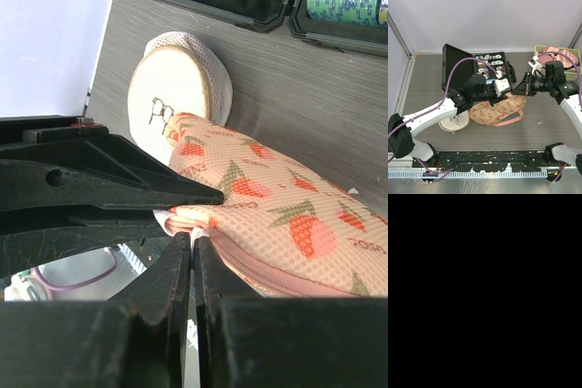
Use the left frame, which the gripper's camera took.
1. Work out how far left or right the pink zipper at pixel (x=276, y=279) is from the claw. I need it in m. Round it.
0.04 m right
